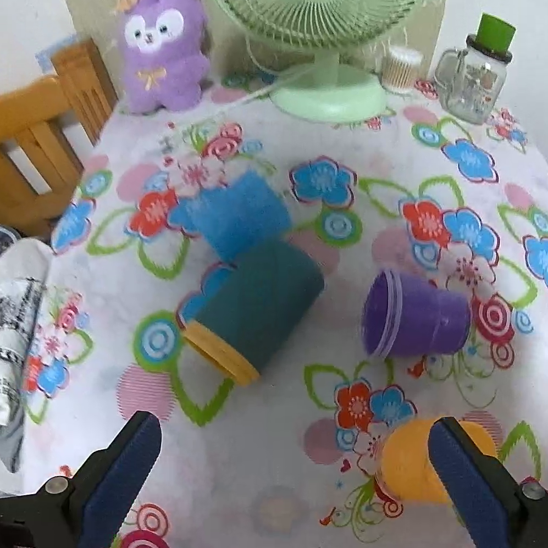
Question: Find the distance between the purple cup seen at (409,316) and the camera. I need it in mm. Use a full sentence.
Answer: The camera is separated from the purple cup seen at (409,316) by 225 millimetres.

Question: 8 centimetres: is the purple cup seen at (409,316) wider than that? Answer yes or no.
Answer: no

